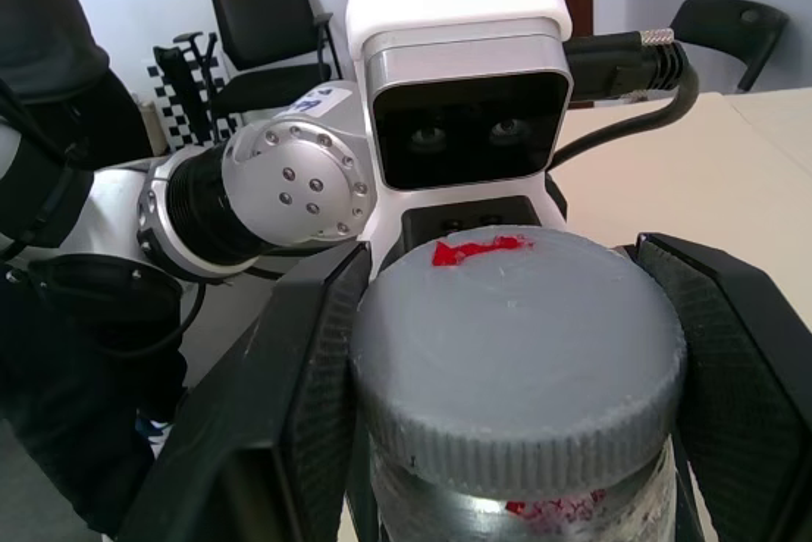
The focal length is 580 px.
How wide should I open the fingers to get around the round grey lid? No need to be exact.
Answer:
approximately 43 mm
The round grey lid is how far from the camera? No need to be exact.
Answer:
approximately 74 mm
